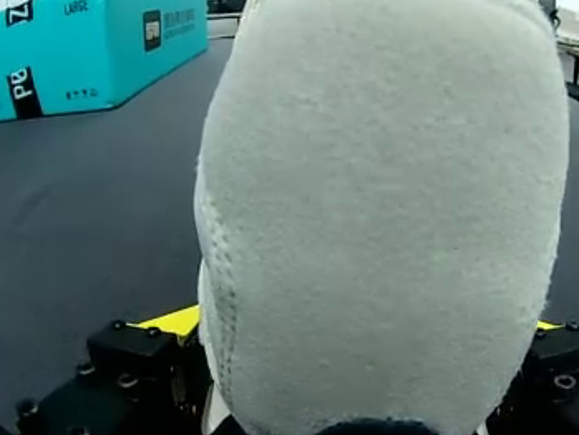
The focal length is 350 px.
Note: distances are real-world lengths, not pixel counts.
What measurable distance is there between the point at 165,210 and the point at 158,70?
35.2cm

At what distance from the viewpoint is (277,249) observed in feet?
0.159

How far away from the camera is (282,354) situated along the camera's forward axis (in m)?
0.052

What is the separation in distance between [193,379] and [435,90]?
0.276ft

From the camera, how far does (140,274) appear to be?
0.524ft

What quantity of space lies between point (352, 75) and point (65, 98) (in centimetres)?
44.7

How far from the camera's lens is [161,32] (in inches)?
17.59

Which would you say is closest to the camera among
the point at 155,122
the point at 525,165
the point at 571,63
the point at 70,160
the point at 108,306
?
the point at 525,165

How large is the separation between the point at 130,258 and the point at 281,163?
0.150 meters

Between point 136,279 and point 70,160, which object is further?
point 70,160

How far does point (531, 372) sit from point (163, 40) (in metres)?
0.557

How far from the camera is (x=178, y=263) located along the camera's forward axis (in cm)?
16.7

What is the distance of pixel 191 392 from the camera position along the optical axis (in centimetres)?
8.0

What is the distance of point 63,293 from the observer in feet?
0.480

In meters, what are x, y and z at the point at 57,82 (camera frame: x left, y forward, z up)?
(0.298, 0.343, 0.152)

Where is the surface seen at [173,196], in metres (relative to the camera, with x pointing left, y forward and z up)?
(0.074, 0.215, 0.012)

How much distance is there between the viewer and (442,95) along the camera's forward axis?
3.9 cm

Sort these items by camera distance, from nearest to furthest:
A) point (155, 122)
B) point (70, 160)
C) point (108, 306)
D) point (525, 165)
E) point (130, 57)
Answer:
1. point (525, 165)
2. point (108, 306)
3. point (70, 160)
4. point (155, 122)
5. point (130, 57)

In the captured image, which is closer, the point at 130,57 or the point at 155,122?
the point at 155,122

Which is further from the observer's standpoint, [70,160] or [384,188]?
[70,160]

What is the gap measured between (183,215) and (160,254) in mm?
34

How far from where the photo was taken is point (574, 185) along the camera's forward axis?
21.0 cm

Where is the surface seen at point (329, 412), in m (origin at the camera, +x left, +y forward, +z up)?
(-0.005, 0.053, -0.033)
